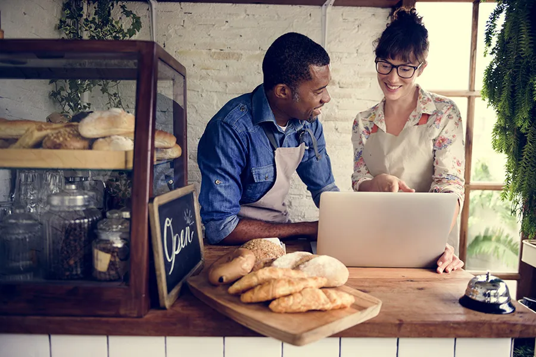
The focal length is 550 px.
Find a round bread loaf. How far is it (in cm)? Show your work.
Position in the image: (106, 123)
Endpoints: (78, 127), (134, 119)
Apparent size = √((134 − 78)² + (127 − 119)²) = 57 px
Physical size ≈ 13.5 cm
Depth = focal length × physical size ÷ apparent size = 550 × 13.5 ÷ 57 = 130.3 cm
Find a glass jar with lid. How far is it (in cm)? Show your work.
Position in the image: (69, 232)
Endpoints: (67, 278), (72, 185)
Apparent size = √((72 − 67)² + (278 − 185)²) = 93 px
Physical size ≈ 22.0 cm
Depth = focal length × physical size ÷ apparent size = 550 × 22.0 ÷ 93 = 130.1 cm
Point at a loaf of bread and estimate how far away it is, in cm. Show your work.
Position in the image: (280, 288)
Endpoints: (240, 297), (326, 279)
Apparent size = √((326 − 240)² + (297 − 279)²) = 88 px
Physical size ≈ 19.7 cm
Depth = focal length × physical size ÷ apparent size = 550 × 19.7 ÷ 88 = 123.1 cm
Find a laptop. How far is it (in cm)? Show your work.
Position in the image: (385, 227)
Endpoints: (318, 229), (449, 226)
Apparent size = √((449 − 318)² + (229 − 226)²) = 131 px
Physical size ≈ 36.3 cm
Depth = focal length × physical size ÷ apparent size = 550 × 36.3 ÷ 131 = 152.4 cm
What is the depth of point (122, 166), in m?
1.269
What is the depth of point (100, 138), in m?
1.300
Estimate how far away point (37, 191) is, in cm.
140.6
